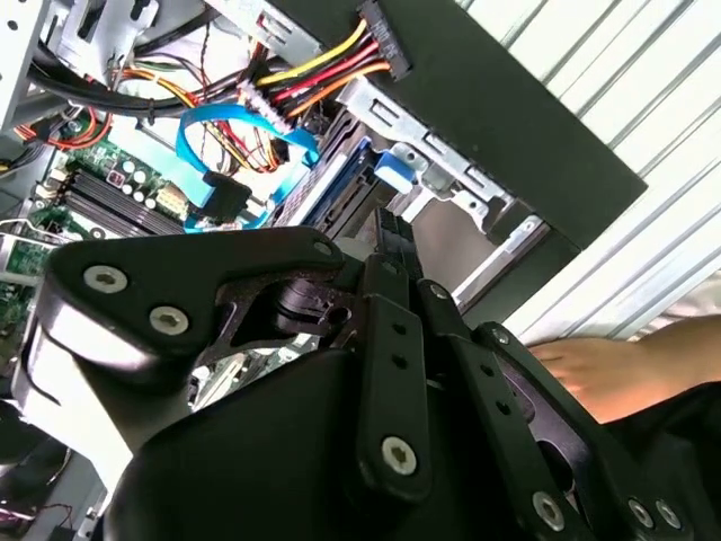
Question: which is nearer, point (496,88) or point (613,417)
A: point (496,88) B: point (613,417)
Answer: A

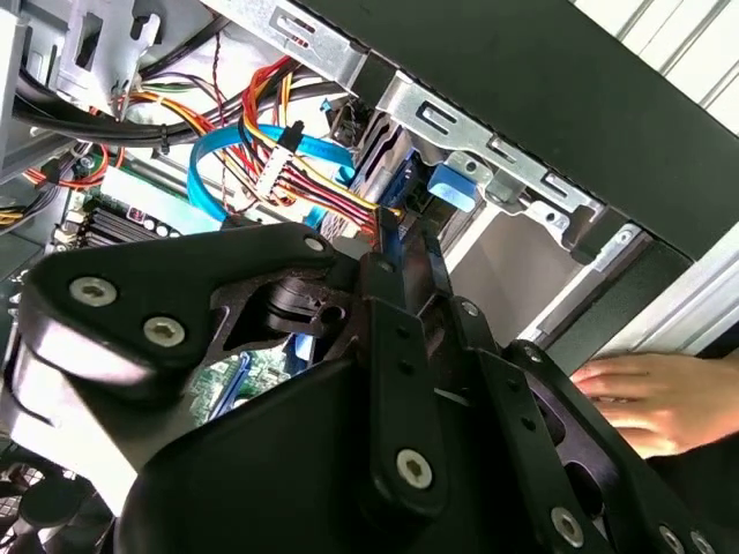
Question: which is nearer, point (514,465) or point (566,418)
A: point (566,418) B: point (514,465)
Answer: B

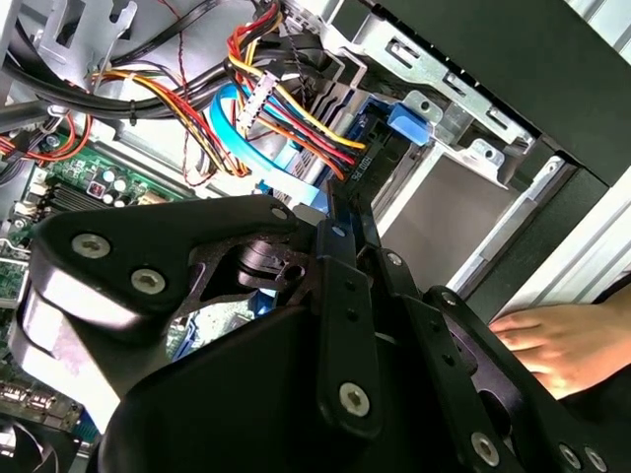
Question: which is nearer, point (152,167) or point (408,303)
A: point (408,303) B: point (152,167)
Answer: A

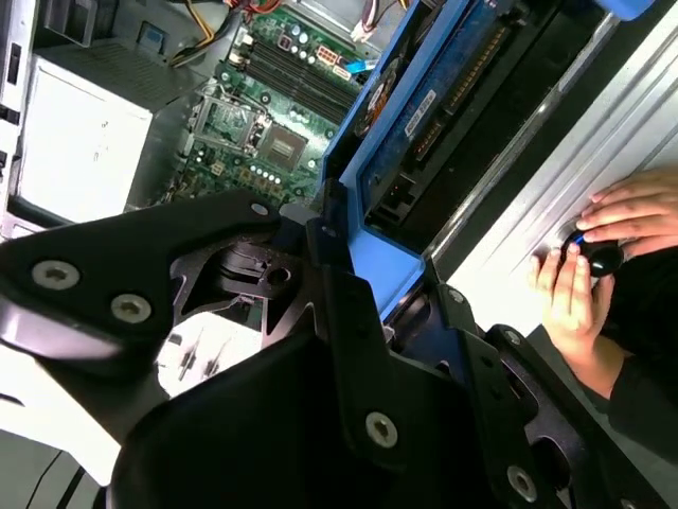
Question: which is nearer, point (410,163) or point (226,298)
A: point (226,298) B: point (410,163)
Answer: A

